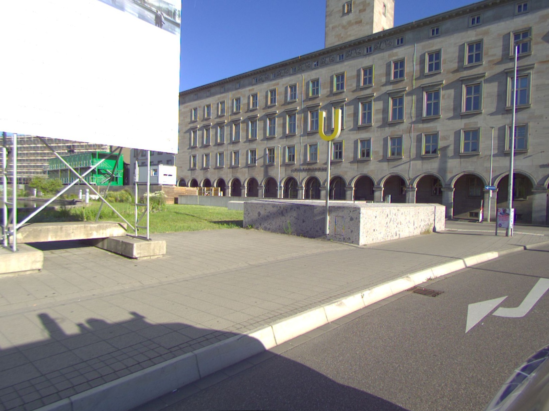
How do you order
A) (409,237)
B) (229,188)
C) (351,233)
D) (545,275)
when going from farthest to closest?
(229,188), (409,237), (351,233), (545,275)

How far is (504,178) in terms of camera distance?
3557 centimetres

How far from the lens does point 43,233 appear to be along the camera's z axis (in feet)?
21.6

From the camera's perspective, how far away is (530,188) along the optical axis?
34.3 m

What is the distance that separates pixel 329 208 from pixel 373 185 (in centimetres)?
3387

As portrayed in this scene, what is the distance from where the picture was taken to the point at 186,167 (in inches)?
2434

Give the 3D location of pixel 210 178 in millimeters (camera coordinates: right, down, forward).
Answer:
(-10997, -4420, 57698)

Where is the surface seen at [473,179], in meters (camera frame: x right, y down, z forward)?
(21.67, -2.76, 38.79)

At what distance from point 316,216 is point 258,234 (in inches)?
85.7

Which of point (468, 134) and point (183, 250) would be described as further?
point (468, 134)

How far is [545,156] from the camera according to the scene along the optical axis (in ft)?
101

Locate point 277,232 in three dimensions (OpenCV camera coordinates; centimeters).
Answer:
(10, 99, 1292)

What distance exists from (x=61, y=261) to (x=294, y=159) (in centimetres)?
4172

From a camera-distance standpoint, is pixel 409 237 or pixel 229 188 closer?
pixel 409 237

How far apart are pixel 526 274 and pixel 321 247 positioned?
4.71 meters

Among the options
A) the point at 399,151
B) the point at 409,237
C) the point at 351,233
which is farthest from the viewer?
the point at 399,151

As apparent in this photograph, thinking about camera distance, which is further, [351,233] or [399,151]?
[399,151]

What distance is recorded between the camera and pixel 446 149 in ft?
117

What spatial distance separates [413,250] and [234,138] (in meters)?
47.0

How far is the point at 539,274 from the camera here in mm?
7764

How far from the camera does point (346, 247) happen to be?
10.6 meters

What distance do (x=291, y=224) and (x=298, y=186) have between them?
33745 mm

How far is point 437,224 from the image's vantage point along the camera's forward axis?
1872cm
